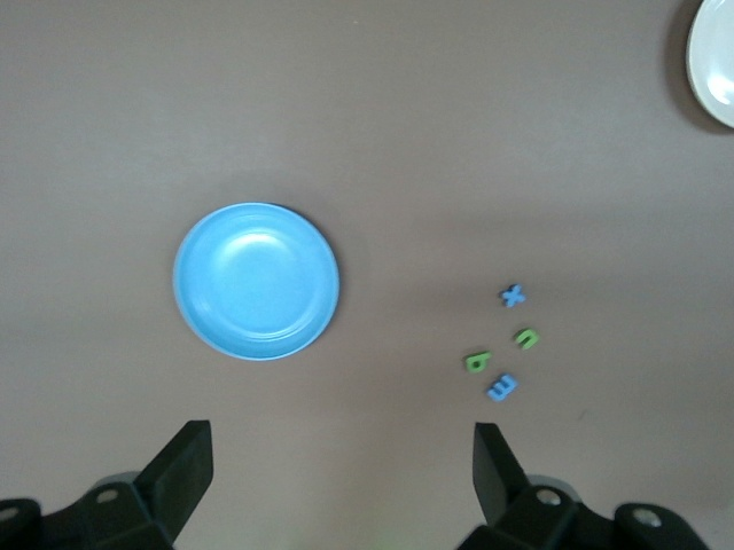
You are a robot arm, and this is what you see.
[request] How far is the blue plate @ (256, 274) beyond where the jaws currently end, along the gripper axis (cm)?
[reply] 40.6 cm
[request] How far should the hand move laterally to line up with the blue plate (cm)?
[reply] 13.6 cm left
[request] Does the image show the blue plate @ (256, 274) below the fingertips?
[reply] no
